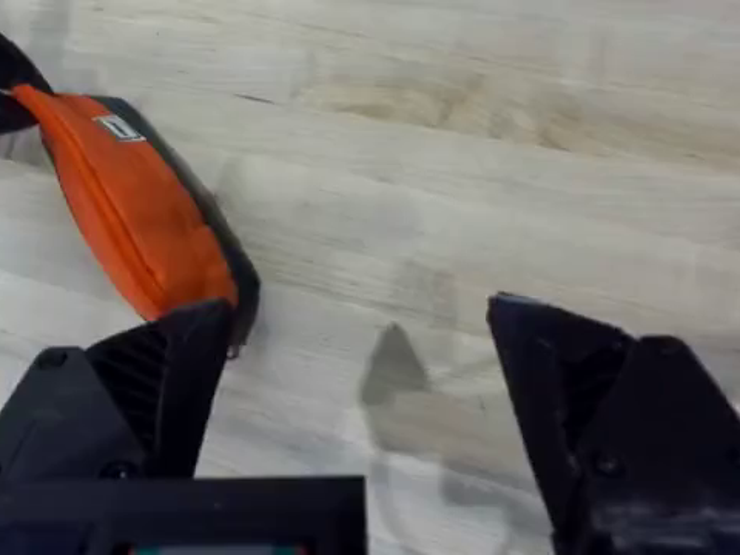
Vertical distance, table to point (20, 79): 0.080 m
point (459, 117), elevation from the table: 0.000 m
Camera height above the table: 0.390 m
